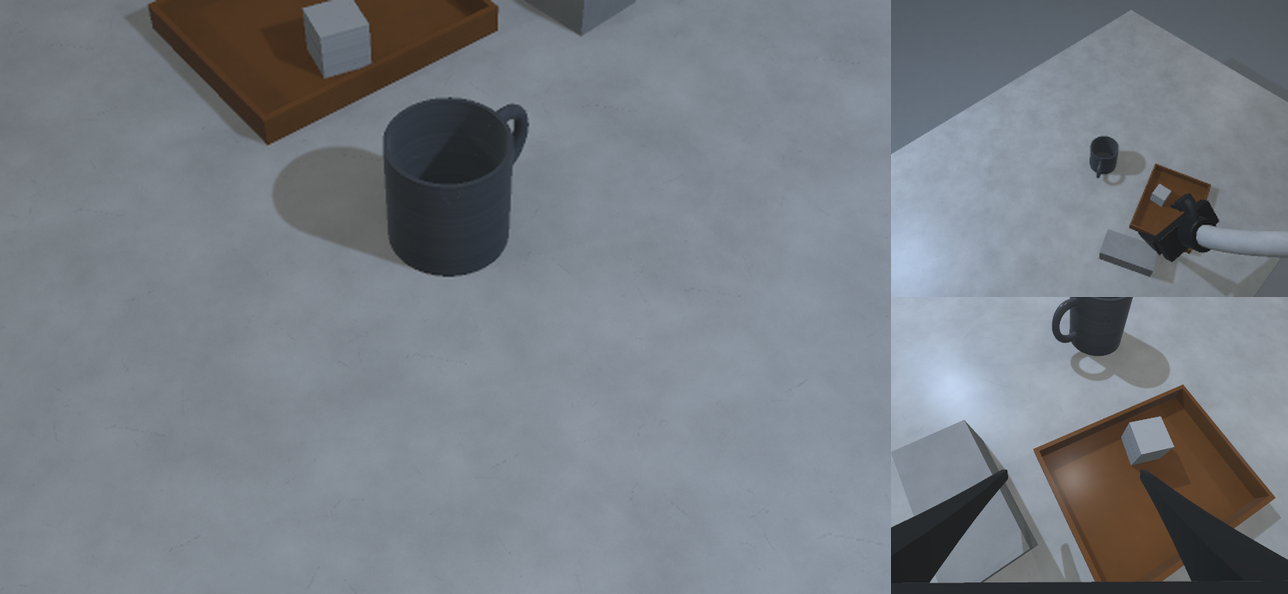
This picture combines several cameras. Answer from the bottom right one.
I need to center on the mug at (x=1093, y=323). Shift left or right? right
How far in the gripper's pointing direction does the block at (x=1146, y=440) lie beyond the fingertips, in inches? 2.2 inches
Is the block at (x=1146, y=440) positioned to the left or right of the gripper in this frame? right
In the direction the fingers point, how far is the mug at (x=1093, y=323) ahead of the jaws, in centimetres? 13.8 centimetres
